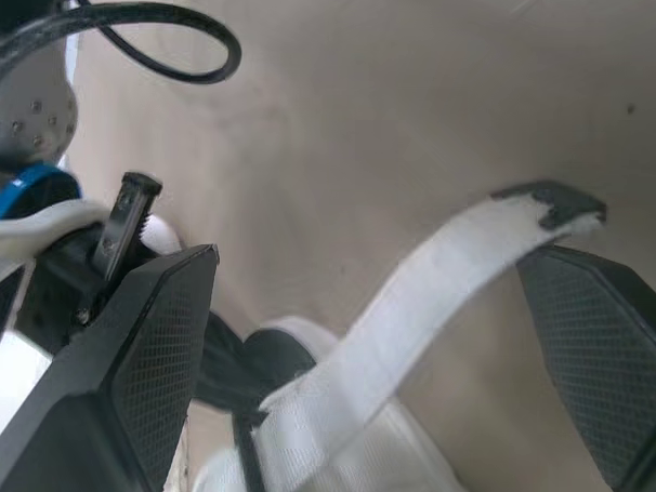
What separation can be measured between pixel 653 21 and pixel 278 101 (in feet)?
0.464

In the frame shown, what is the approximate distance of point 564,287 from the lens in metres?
0.078

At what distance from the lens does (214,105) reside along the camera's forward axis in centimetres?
24.3

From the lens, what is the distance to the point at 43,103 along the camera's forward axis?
0.199 m

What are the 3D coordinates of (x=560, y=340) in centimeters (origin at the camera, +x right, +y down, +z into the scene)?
(4.3, 1.7, 7.9)

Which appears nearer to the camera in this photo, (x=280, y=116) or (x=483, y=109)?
(x=483, y=109)

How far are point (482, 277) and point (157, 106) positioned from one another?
0.293 meters

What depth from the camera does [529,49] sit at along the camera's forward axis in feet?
0.346

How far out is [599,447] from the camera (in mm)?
69

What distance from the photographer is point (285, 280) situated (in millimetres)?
187

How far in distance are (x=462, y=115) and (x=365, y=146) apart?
0.129ft

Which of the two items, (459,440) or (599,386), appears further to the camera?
(459,440)

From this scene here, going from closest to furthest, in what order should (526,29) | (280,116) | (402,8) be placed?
(526,29) → (402,8) → (280,116)

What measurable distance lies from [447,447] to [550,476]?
0.029m

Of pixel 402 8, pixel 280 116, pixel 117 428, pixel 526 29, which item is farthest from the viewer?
pixel 280 116

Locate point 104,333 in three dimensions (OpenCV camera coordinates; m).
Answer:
(-0.034, 0.013, 0.065)

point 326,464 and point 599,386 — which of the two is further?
point 326,464

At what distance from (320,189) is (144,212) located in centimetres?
7.1

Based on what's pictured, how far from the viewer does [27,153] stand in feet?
0.653

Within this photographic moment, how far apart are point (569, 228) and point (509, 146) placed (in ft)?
0.107

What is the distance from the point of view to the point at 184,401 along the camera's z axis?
0.076 meters

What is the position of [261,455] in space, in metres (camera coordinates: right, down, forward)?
(-0.016, 0.051, 0.105)

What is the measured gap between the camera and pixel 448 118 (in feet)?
0.406
